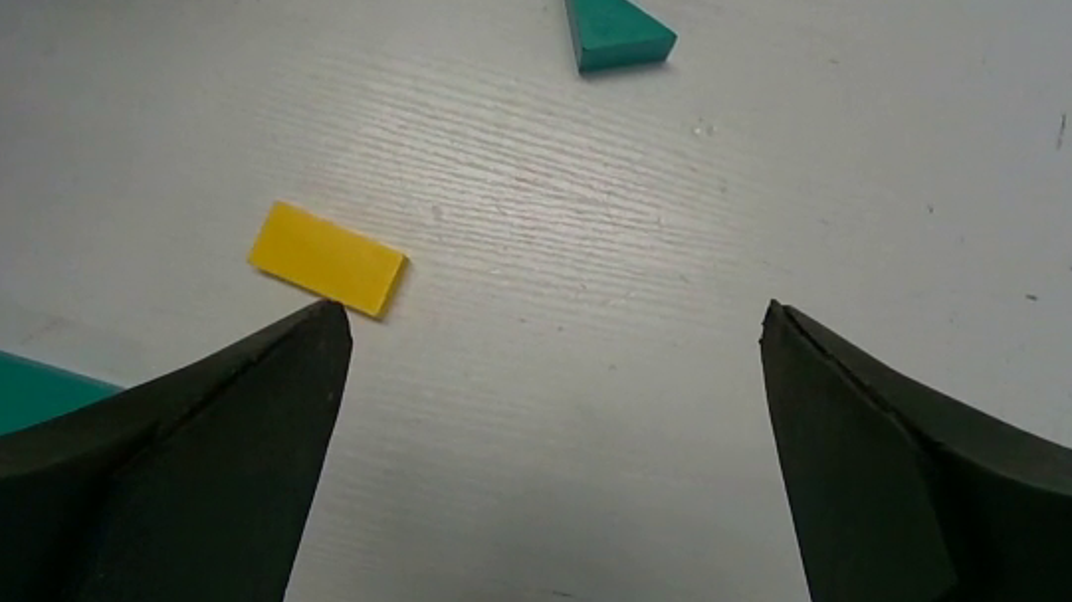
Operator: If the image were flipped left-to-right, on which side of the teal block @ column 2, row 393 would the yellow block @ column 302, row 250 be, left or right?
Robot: left
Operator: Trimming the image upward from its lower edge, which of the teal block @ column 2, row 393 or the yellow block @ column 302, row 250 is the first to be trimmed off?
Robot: the teal block
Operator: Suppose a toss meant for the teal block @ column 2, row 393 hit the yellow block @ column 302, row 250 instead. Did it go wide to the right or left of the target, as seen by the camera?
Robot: right
